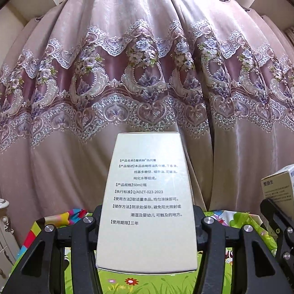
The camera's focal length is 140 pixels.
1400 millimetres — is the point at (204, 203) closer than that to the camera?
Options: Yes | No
Yes
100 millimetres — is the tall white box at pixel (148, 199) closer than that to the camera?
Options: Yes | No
Yes
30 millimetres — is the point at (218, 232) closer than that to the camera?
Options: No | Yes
No
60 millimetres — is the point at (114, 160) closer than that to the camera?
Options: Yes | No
No
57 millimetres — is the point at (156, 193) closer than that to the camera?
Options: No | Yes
No
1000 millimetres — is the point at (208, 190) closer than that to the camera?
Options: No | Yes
Yes
